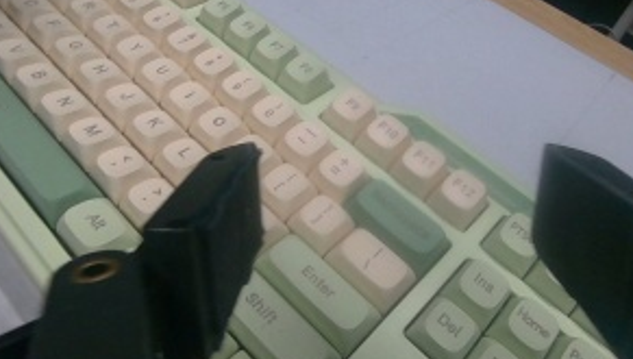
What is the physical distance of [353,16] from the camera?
0.31 meters

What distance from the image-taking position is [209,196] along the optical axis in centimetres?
8.1

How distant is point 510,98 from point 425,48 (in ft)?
0.21

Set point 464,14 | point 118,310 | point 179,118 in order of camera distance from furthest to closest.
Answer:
point 464,14
point 179,118
point 118,310

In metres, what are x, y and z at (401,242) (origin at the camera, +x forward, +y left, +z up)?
(0.161, -0.029, -0.022)

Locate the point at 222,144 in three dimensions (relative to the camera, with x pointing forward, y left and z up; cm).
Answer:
(18.2, 3.5, 1.3)

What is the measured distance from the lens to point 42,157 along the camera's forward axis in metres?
0.17

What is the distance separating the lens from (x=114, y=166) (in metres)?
0.17

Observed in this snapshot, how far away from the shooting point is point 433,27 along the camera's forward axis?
0.32m

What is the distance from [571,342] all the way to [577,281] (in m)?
0.07

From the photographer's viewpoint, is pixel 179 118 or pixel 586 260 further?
pixel 179 118

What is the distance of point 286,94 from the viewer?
0.21m

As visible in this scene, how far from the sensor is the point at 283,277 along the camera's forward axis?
151 mm

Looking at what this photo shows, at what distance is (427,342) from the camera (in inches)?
5.69

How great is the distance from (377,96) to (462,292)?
0.456 feet

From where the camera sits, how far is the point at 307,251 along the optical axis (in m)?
0.16

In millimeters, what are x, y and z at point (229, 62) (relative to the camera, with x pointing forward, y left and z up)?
(205, 37, 50)

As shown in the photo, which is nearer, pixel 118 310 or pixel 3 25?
pixel 118 310

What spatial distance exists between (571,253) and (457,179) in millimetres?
89

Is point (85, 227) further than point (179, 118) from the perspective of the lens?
No

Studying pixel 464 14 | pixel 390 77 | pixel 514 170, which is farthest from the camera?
pixel 464 14

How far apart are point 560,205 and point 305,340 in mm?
81
